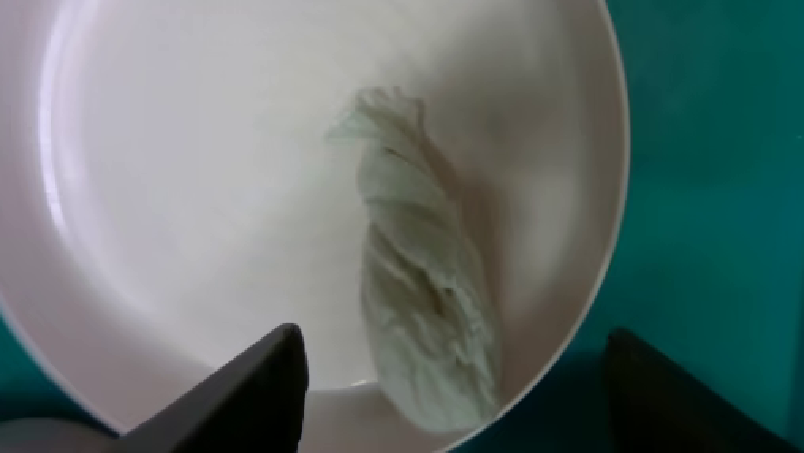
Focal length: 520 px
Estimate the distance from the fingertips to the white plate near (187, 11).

11.8 centimeters

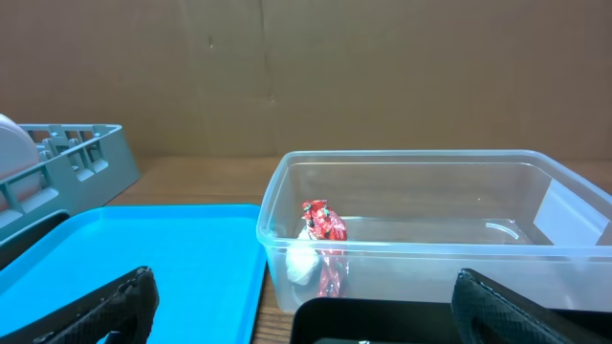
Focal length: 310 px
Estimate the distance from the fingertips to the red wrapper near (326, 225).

27.2 centimeters

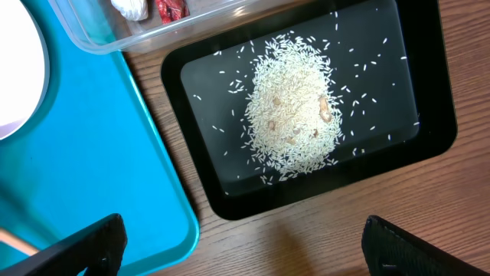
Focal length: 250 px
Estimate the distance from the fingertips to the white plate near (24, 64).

30.8 centimeters

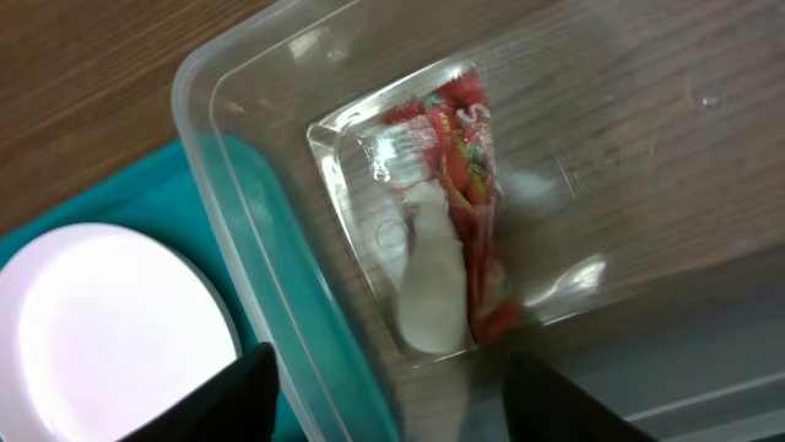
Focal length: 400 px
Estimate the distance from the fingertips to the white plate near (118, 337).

24.6 centimeters

